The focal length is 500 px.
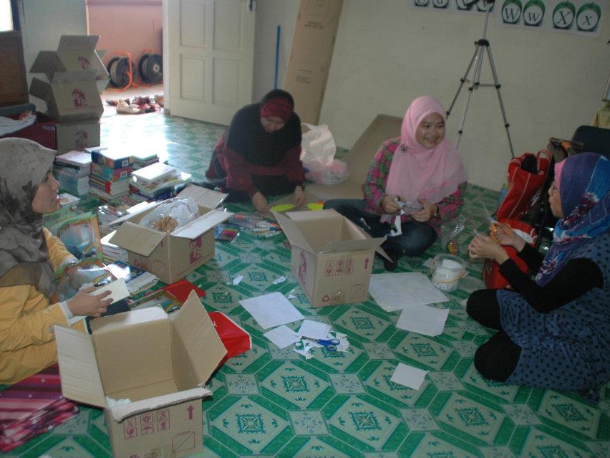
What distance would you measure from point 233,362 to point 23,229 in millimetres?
981

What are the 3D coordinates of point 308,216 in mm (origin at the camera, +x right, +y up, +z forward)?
(17, 68, 2800)

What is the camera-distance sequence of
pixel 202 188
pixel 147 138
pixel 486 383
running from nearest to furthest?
pixel 486 383 < pixel 202 188 < pixel 147 138

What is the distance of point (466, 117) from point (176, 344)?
358 centimetres

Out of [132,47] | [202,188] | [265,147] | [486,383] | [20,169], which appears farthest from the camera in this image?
[132,47]

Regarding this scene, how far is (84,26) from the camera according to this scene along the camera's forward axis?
4.43 metres

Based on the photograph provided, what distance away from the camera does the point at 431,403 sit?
6.76 ft

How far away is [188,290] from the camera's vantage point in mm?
2536

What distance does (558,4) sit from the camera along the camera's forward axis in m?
3.96

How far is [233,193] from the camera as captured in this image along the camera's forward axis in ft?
11.9

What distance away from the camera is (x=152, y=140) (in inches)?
189

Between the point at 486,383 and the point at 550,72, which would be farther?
the point at 550,72

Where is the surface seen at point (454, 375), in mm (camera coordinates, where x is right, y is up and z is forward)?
(657, -640, 2232)

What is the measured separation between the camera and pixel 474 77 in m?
4.30

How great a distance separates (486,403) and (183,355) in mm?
1243

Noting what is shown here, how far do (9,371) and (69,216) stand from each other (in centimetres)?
109

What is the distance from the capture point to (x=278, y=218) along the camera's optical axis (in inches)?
104

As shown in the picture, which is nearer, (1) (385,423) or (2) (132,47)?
(1) (385,423)

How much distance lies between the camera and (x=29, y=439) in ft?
5.55

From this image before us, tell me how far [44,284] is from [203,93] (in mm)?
4115

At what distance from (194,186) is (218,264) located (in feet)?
1.72

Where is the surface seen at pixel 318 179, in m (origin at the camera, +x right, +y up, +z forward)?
(0.11, 0.40, 4.08)

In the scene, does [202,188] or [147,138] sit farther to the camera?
[147,138]
